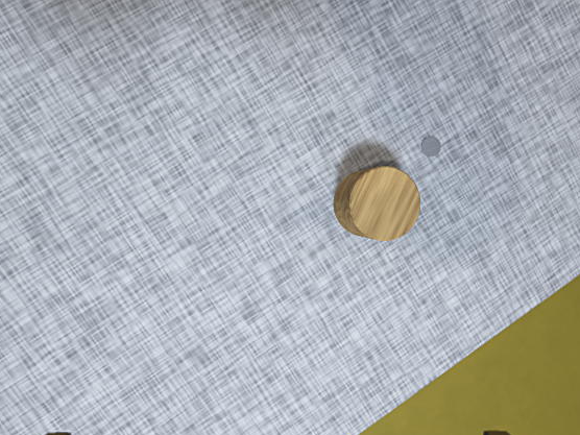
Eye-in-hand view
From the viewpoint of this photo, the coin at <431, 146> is 42 centimetres away.
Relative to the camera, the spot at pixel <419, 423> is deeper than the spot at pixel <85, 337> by 83 centimetres.
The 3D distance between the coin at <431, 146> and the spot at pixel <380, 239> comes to 11 centimetres.
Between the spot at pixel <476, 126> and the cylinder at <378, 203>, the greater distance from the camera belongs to the spot at pixel <476, 126>.
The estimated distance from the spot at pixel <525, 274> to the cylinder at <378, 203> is 19 centimetres.
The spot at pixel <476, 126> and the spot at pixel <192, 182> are 26 centimetres apart.
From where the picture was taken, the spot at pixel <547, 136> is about 45 centimetres away.
